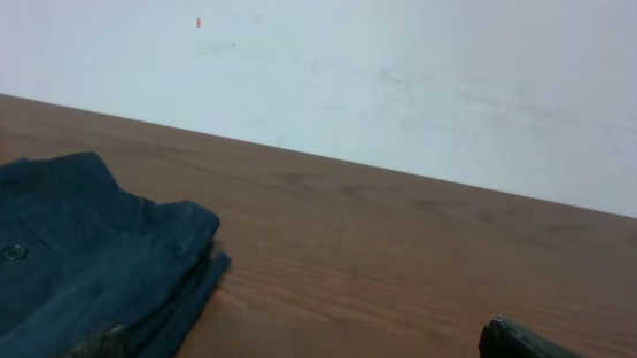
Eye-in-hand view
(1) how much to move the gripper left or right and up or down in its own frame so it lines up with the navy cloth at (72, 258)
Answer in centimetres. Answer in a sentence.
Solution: The in-plane displacement from the gripper axis to the navy cloth at (72, 258) amounts to 18.9 cm left and 9.7 cm down.
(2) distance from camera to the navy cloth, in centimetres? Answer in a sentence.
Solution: The navy cloth is at a depth of 29.9 cm.
